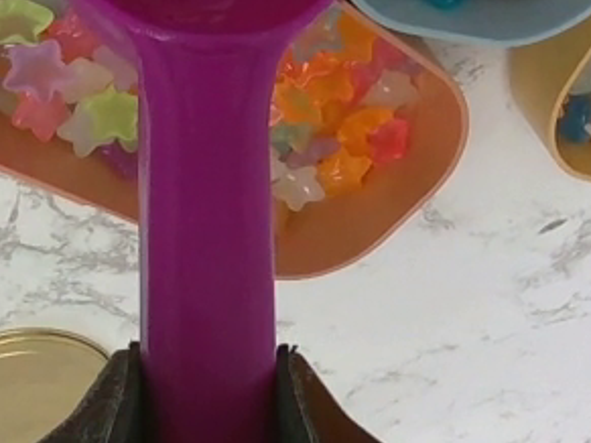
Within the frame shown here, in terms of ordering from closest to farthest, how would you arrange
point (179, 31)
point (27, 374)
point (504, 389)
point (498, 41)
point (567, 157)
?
point (179, 31) < point (498, 41) < point (567, 157) < point (27, 374) < point (504, 389)

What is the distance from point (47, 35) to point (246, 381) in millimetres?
155

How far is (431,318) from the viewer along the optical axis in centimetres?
42.2

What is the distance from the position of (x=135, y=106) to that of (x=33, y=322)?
0.464 feet

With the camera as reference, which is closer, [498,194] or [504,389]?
[498,194]

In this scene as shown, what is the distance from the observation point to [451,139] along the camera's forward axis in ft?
0.93

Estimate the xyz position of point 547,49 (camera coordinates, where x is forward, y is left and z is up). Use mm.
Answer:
(284, -86, 59)

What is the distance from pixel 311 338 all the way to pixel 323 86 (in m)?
0.17

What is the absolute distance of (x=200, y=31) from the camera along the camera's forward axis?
0.12m

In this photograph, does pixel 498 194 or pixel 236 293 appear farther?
pixel 498 194

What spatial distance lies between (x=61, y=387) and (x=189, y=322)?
10.86 inches

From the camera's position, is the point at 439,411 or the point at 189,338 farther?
the point at 439,411

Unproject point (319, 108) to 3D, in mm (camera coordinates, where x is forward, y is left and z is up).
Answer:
(283, -8, 39)

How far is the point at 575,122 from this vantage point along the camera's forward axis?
0.31 m

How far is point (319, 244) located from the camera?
0.31 metres

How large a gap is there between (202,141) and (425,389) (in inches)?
14.79

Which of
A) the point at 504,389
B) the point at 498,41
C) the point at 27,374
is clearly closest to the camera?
the point at 498,41

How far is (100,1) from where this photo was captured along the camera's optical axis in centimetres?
11.4

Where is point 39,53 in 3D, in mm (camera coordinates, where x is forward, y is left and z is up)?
(237, 78, 51)

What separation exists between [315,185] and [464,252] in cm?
11.2

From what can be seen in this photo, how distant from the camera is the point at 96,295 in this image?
13.73 inches

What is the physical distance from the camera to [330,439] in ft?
0.32

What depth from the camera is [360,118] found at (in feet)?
0.98
